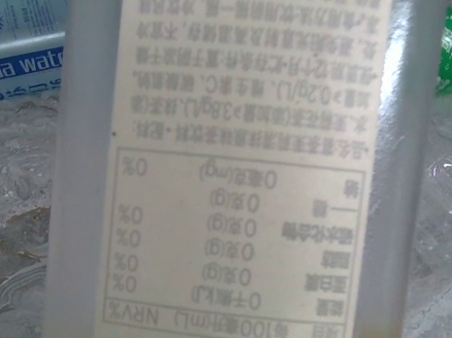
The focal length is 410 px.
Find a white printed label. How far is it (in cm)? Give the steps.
Pixel: (251, 63)
Edge pixels: (106, 191), (366, 213)
Apparent span = sqrt((366 - 106)^2 + (213 - 191)^2) = 261 px
Physical span: about 3.3 cm
Distance from the camera = focal length * physical span / apparent span = 410 * 3.3 / 261 = 5.2 cm
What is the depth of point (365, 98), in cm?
5.0
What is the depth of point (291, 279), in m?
0.05
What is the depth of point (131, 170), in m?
0.05
